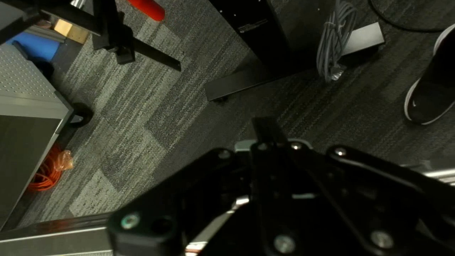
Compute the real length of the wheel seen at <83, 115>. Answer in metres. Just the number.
0.13

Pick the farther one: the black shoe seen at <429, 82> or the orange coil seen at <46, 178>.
orange coil

